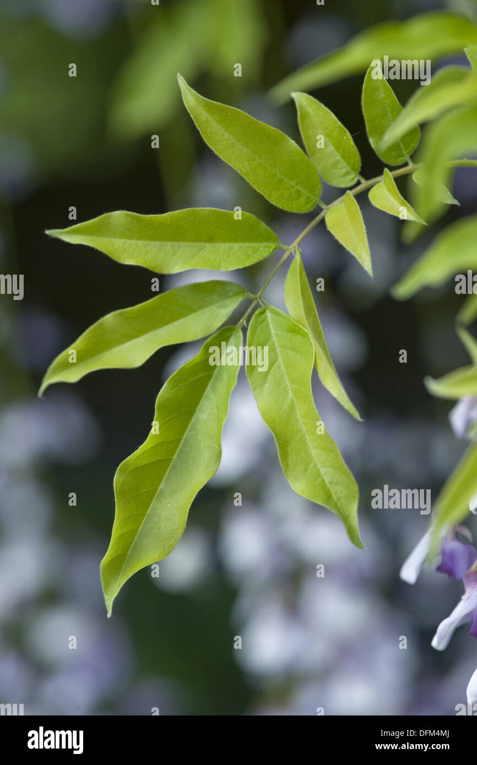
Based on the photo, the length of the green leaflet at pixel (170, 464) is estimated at 6.1 cm.
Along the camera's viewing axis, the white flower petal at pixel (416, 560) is 23.7 cm out.
